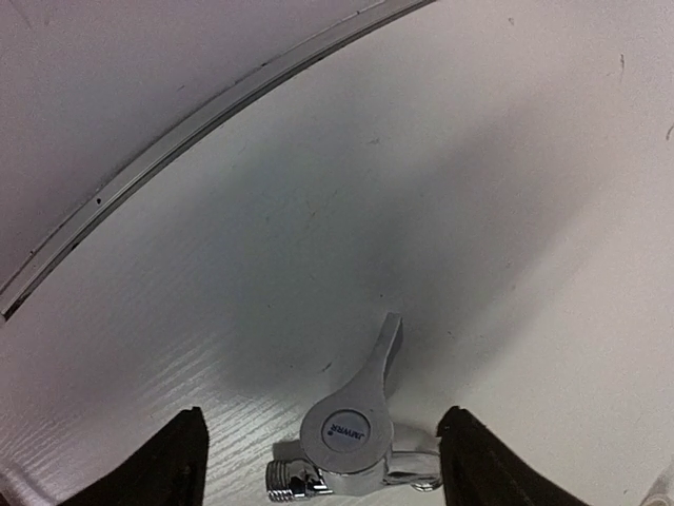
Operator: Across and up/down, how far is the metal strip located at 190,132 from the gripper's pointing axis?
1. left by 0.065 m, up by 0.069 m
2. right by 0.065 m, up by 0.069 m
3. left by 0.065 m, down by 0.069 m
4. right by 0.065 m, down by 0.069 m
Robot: 1.
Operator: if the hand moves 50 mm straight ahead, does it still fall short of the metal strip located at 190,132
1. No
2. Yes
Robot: 2.
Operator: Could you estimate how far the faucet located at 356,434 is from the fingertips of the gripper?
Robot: 0.010 m
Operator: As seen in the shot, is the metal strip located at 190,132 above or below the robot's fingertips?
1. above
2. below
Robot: 1.
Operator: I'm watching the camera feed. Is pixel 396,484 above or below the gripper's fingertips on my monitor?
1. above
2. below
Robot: 2.
